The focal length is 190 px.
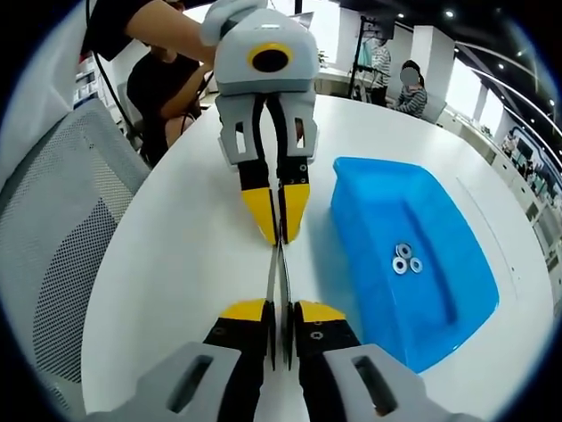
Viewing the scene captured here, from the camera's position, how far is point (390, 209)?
18.5 cm

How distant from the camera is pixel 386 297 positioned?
8.4 centimetres

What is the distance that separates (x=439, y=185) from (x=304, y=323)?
186 mm

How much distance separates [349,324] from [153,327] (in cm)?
14.5

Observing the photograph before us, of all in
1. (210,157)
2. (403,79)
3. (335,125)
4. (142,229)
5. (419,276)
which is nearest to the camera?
(419,276)

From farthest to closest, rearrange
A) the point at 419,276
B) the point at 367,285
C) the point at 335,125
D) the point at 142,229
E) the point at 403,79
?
the point at 403,79 > the point at 335,125 > the point at 142,229 > the point at 419,276 > the point at 367,285

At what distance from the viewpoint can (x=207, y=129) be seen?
1.040ft

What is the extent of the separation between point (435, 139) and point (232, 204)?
624 millimetres

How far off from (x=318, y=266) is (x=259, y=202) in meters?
0.067

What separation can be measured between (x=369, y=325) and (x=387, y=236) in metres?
0.090

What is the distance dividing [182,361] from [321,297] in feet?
0.344

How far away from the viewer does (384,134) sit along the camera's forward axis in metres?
0.351

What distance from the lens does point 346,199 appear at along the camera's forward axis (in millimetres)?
139

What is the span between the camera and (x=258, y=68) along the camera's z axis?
0.096 metres

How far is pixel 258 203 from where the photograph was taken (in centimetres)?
13.9

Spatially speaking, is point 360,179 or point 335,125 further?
point 335,125

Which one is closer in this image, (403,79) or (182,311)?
(182,311)

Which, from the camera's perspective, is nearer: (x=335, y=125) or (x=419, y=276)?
(x=419, y=276)

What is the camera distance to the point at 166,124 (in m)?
0.623

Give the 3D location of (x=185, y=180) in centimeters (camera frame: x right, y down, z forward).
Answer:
(-11.8, -3.8, 21.0)

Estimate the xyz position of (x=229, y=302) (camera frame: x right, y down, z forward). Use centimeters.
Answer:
(-3.7, 6.5, 11.9)

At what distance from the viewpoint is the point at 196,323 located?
0.346 feet

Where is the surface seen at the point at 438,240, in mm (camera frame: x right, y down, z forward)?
(161, 29, 140)
